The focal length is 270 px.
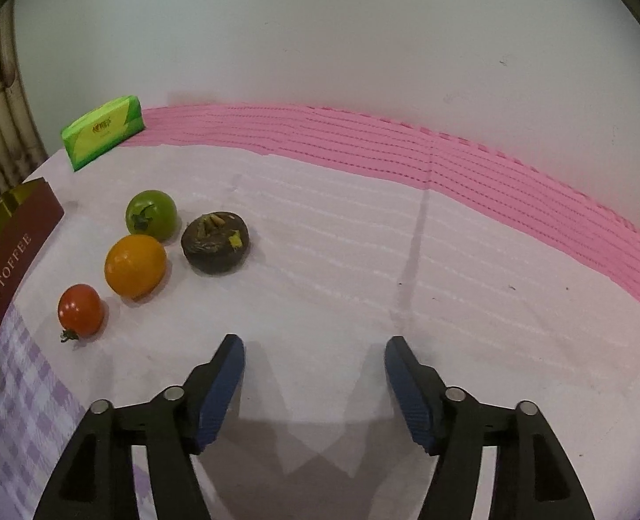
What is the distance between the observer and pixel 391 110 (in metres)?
0.302

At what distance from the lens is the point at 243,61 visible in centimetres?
30.7

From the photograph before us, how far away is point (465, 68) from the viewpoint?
0.227 meters

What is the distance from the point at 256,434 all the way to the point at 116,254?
0.390 ft

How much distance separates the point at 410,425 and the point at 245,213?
16.4 cm

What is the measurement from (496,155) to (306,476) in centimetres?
36.3

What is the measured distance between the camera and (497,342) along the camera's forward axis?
124 millimetres

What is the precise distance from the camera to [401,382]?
0.092 meters

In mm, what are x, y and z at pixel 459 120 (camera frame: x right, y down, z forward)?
(177, -176, 277)

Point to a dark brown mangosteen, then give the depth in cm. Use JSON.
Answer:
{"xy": [215, 243], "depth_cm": 14.0}

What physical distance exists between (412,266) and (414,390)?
90mm

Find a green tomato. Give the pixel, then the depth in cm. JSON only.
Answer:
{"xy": [151, 214], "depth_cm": 14.7}

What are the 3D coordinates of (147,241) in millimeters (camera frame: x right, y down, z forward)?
(-97, -11, 132)

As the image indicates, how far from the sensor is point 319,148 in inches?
9.86

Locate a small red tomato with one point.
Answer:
(80,310)

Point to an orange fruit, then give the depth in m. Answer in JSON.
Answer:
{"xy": [135, 265], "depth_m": 0.121}

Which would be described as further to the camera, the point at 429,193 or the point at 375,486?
the point at 429,193

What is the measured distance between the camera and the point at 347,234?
173 mm

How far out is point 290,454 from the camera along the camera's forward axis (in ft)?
0.297

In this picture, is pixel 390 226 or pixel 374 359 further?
pixel 390 226

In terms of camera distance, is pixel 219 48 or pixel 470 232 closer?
pixel 470 232
